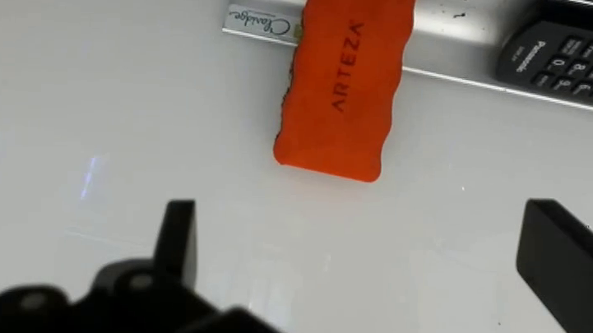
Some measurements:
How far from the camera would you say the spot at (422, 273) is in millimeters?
348
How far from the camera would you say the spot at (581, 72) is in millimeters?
330
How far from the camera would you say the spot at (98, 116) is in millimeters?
352
